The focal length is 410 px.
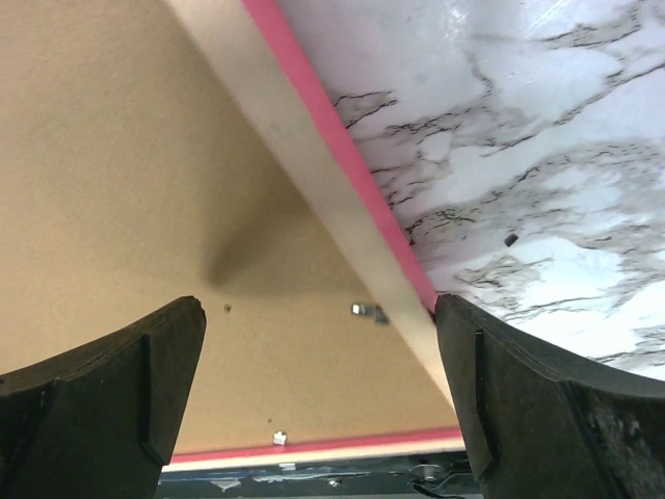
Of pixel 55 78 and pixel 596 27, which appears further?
pixel 55 78

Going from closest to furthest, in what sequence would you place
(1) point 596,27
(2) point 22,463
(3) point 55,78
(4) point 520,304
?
(2) point 22,463
(1) point 596,27
(3) point 55,78
(4) point 520,304

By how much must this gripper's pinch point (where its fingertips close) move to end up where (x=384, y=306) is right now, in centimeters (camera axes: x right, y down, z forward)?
(2.6, 0.2, 1.5)

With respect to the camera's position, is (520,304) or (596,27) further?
(520,304)

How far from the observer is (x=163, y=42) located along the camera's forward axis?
0.110 m

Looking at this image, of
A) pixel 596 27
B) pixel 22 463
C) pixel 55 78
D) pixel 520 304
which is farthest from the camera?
pixel 520 304

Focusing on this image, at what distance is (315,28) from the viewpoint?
0.347 feet

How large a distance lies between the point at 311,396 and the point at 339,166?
0.488ft

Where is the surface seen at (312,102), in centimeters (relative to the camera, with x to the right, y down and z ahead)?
(-0.6, -4.1, 11.2)

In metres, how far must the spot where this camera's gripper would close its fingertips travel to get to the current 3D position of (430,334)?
0.053

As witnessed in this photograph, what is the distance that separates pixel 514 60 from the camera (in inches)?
4.19

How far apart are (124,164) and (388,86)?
9.1 centimetres

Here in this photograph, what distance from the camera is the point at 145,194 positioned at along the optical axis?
0.474ft

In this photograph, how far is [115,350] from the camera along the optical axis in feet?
0.306

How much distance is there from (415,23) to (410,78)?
0.55 inches

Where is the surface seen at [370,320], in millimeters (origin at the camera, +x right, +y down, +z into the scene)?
(15, 29, 175)

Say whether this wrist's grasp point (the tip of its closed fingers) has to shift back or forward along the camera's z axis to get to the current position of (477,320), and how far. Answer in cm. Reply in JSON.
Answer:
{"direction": "back", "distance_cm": 3.6}

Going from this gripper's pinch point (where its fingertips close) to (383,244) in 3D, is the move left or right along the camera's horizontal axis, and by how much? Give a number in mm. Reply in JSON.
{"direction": "right", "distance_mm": 23}

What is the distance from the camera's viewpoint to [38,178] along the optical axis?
144 millimetres

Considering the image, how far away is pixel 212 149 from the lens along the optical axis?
0.129 metres

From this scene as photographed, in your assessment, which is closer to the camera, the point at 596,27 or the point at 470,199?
the point at 596,27

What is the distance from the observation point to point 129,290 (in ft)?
0.593

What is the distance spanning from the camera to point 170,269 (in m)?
0.168

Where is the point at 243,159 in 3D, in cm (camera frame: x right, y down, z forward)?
(-2.9, -2.9, 13.0)

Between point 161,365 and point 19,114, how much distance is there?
0.305 ft

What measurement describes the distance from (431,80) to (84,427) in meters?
0.116

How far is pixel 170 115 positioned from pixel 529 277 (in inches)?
5.63
